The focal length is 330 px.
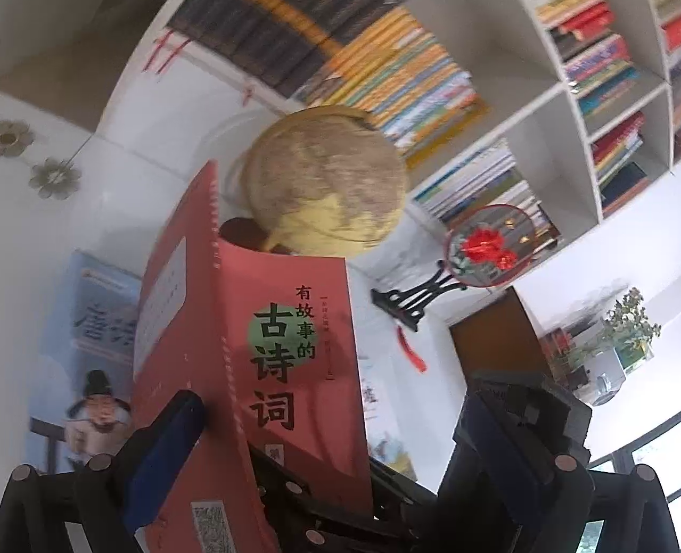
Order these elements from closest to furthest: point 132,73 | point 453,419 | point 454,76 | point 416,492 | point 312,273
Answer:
point 416,492 < point 312,273 < point 132,73 < point 454,76 < point 453,419

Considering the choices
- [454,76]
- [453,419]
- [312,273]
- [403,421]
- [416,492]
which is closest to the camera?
[416,492]

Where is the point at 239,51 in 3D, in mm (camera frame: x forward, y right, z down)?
(340, -129, -298)

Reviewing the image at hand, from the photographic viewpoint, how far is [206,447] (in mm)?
104

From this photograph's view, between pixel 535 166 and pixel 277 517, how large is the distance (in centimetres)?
99.3

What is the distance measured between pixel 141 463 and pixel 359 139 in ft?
1.091

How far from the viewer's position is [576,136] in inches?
19.66

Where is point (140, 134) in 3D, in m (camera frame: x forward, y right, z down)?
(0.381, -0.288, -0.213)

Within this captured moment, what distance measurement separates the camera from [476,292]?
0.863 m

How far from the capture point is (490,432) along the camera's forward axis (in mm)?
84

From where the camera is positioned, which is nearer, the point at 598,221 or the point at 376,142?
the point at 376,142

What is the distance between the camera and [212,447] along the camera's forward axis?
10.1 cm

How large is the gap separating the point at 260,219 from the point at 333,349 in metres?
0.241

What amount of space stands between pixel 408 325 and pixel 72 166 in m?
0.711

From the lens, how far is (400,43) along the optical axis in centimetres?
39.0

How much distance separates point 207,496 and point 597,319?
5.345 feet

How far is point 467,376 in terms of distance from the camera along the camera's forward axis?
867mm

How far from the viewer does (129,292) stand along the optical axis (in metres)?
0.248

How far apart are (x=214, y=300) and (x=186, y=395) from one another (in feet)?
0.126

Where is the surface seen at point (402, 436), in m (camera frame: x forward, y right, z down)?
(0.500, 0.107, 0.268)

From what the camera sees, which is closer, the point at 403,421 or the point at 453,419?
the point at 403,421

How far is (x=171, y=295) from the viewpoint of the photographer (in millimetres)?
162
